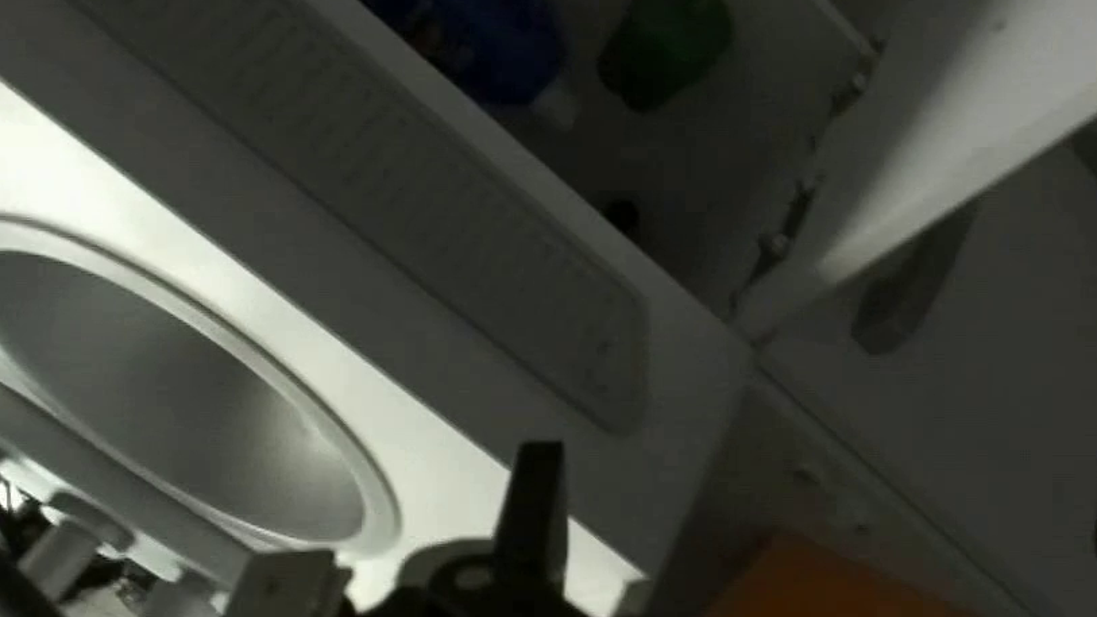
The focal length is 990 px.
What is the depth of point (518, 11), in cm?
45.0
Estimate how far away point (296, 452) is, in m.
0.329
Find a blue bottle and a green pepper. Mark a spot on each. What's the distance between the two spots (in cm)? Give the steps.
Blue bottle: at (463, 3), depth ≈ 44.4 cm
Green pepper: at (668, 37), depth ≈ 42.5 cm
Gap in the image plane ≈ 9.4 cm
Depth gap = 44.4 - 42.5 = 1.9 cm
Straight-line distance = √(gap in the image plane² + depth gap²) = √(9.4² + 1.9²) = 9.6 cm
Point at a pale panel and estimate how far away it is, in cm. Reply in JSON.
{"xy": [1082, 37], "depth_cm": 24.0}
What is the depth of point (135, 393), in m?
0.331
